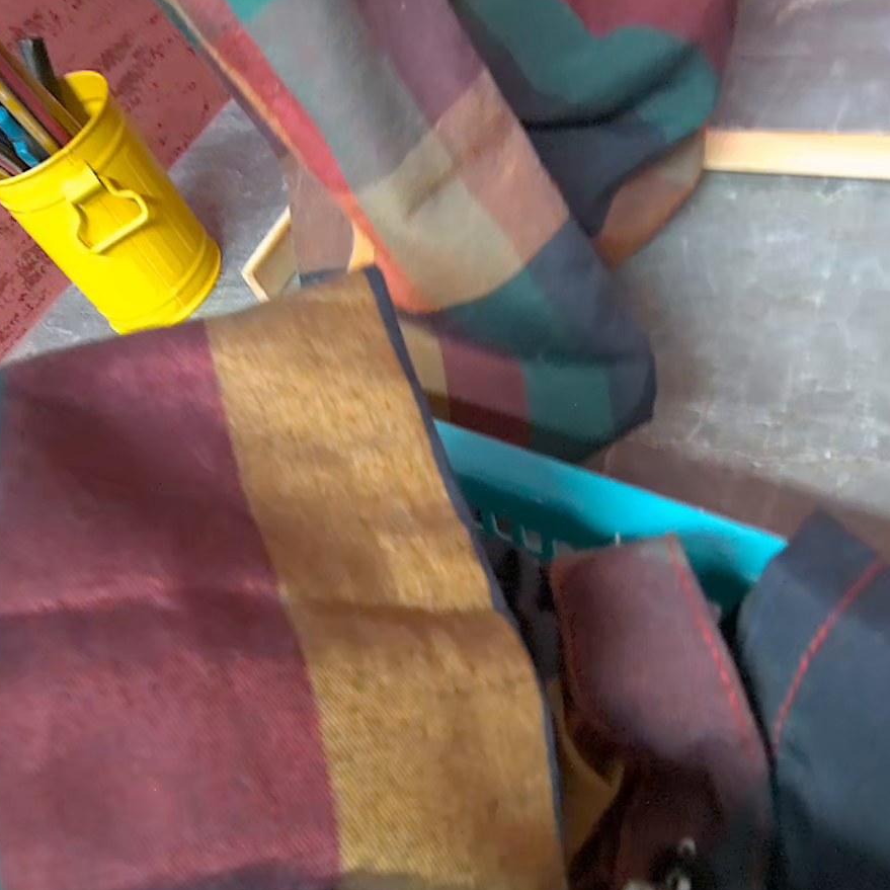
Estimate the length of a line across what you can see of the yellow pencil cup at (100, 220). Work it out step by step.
Actual size ~ 8.4 cm
Edge pixels: (55, 263), (160, 166)
Apparent size = sqrt((160 - 55)**2 + (263 - 166)**2) = 143 px
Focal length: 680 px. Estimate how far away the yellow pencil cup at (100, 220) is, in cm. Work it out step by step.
Distance = focal length * actual size / apparent size = 680 * 8.4 / 143 = 39.9 cm
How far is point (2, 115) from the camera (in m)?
0.345
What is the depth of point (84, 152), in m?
0.374
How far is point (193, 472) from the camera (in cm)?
11.8
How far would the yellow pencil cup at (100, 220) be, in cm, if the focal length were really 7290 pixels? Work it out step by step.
Distance = focal length * actual size / apparent size = 7290 * 8.4 / 143 = 428.2 cm
